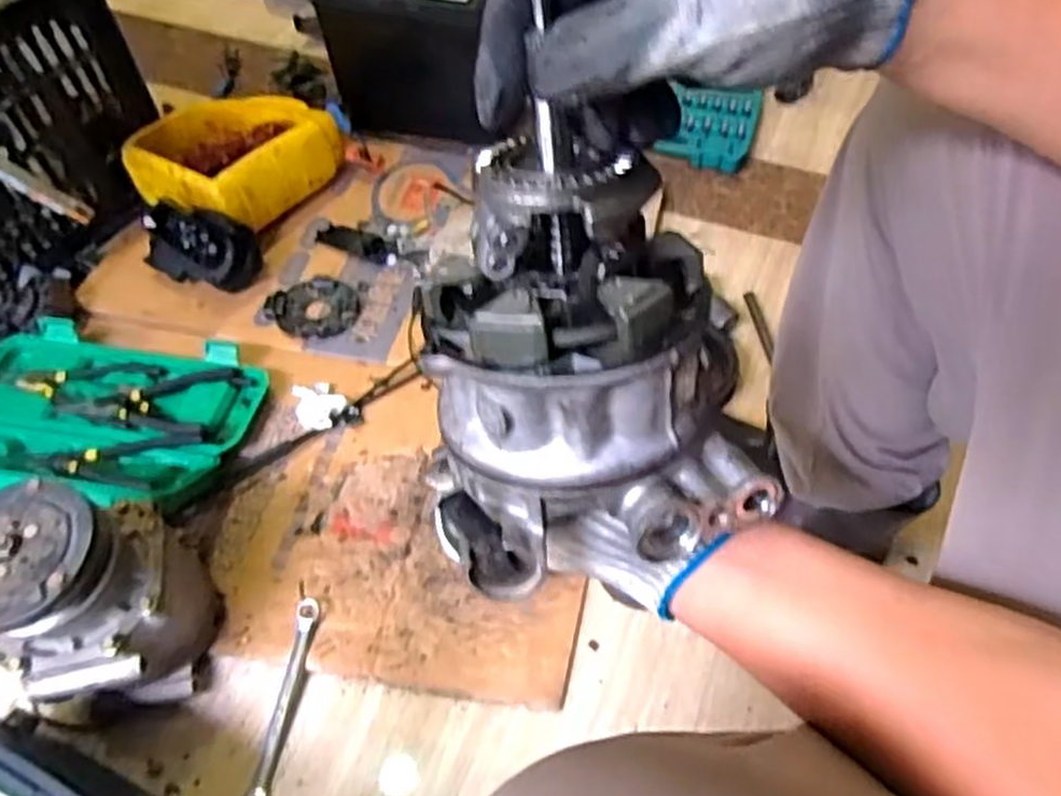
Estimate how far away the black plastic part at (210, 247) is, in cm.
90.8
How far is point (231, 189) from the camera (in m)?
0.946
